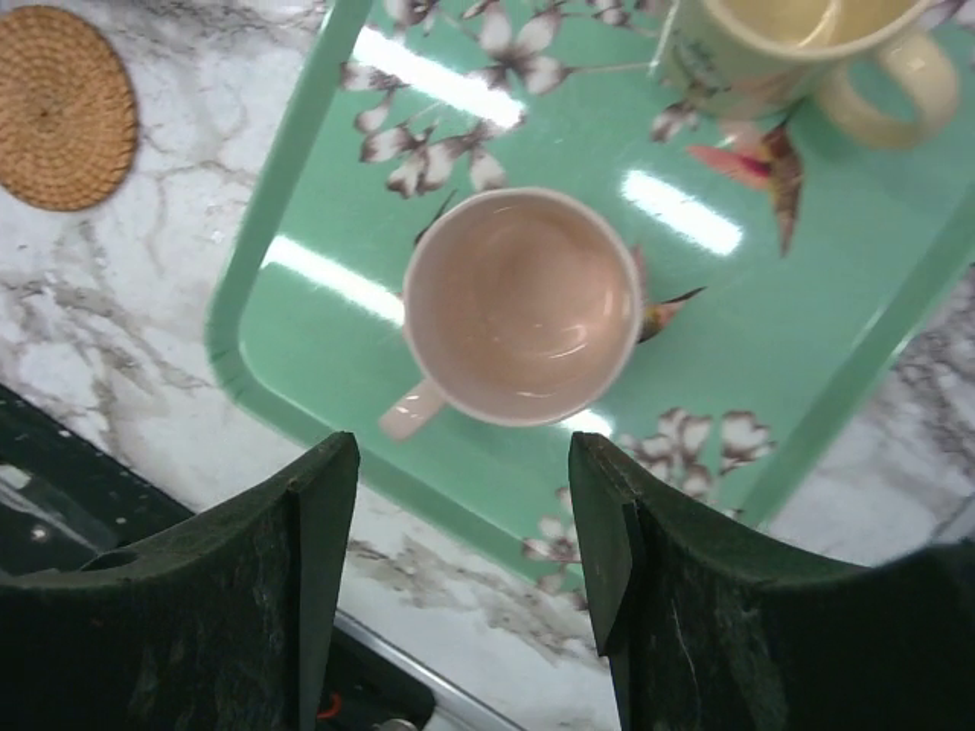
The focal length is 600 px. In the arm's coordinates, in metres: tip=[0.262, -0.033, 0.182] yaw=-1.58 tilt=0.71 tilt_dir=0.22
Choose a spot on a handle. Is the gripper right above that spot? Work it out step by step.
Handle: at (911, 60)
Where the gripper would land: (528, 346)
Error right in the image ≈ 0.127 m
Error up in the image ≈ 0.105 m
Image right, in the arm's axes = (cos(yaw), sin(yaw)) = (cos(-1.58), sin(-1.58)) = (-0.009, -1.000)
Image up, in the arm's axes = (-sin(yaw), cos(yaw)) = (1.000, -0.009)
Move = error right * image right + error up * image up = 0.127 * (-0.009, -1.000) + 0.105 * (1.000, -0.009) = (0.104, -0.128) m
New position = tip + move = (0.262, -0.033) + (0.104, -0.128) = (0.366, -0.161) m
Distance to move = sqrt(0.104^2 + (-0.128)^2) = 0.165 m
Lined up (within 0.02 m)? 0.165 >= 0.02, so no
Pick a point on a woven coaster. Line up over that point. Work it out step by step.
Woven coaster: at (66, 90)
Where the gripper would land: (528, 346)
Error right in the image ≈ -0.258 m
Error up in the image ≈ 0.133 m
Image right, in the arm's axes = (cos(yaw), sin(yaw)) = (cos(-1.58), sin(-1.58)) = (-0.009, -1.000)
Image up, in the arm's axes = (-sin(yaw), cos(yaw)) = (1.000, -0.009)
Move = error right * image right + error up * image up = -0.258 * (-0.009, -1.000) + 0.133 * (1.000, -0.009) = (0.135, 0.257) m
New position = tip + move = (0.262, -0.033) + (0.135, 0.257) = (0.397, 0.224) m
Distance to move = sqrt(0.135^2 + 0.257^2) = 0.290 m
Lined up already (within 0.02 m)? 0.290 >= 0.02, so no
